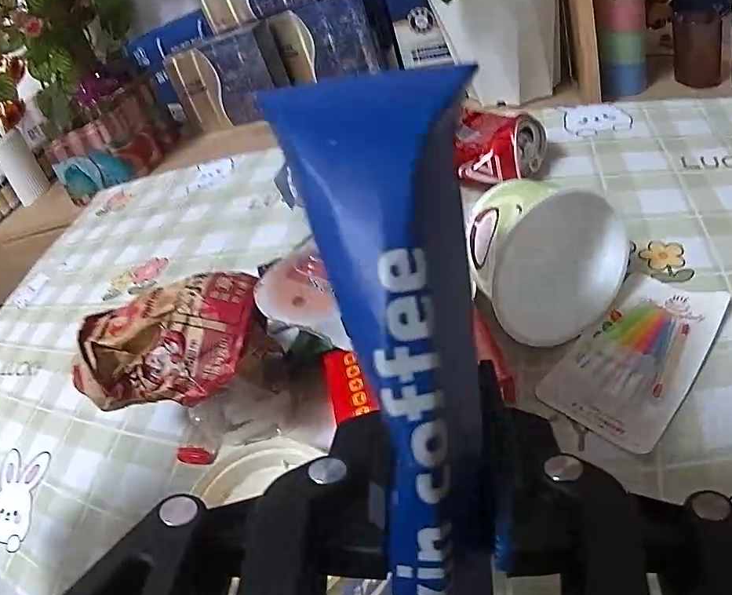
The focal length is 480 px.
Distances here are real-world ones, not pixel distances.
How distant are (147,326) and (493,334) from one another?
0.190 meters

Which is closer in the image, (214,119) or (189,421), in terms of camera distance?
(189,421)

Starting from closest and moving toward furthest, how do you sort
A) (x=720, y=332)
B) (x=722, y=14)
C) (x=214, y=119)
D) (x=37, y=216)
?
1. (x=720, y=332)
2. (x=722, y=14)
3. (x=214, y=119)
4. (x=37, y=216)

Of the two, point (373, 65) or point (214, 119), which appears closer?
point (373, 65)

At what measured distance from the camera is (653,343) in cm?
21.9

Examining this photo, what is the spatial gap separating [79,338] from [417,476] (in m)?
0.236

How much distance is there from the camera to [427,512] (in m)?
0.068

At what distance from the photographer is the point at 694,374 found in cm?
19.8

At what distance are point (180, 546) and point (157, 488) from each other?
235 millimetres

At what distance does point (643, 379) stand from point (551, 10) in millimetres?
460

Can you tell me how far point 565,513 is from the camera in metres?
0.068

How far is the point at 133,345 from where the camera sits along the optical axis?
233 mm

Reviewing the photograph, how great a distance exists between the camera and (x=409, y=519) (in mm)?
69

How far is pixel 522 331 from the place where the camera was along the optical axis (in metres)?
0.239

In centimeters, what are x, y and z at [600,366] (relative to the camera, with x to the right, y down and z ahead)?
(11.9, 3.8, 22.6)

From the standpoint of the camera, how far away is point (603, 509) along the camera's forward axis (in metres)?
0.063

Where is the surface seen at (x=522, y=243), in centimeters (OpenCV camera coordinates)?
(7.4, -2.5, 22.0)

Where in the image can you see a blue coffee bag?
(407, 323)
